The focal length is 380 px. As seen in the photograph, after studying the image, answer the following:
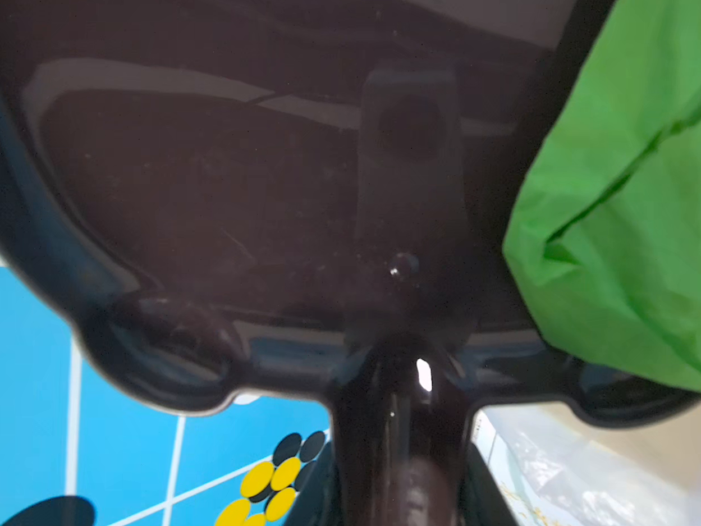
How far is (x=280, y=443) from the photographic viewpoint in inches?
13.06

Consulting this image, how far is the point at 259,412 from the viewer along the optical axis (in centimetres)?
30.6

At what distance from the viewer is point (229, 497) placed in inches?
12.23

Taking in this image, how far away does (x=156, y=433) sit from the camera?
0.839ft

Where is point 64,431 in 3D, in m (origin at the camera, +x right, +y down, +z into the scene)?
(-0.147, 0.082, 0.221)

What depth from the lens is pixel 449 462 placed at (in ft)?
0.278

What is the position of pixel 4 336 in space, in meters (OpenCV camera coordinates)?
(-0.154, 0.030, 0.193)

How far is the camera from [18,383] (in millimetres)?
202

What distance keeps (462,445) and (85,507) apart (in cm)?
25.0

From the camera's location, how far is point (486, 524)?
0.066 meters

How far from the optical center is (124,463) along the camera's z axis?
248mm

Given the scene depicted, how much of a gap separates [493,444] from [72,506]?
0.372 meters

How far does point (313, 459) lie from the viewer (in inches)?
14.38

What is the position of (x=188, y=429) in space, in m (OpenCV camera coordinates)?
(-0.105, 0.102, 0.270)

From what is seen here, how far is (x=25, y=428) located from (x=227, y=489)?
5.73 inches
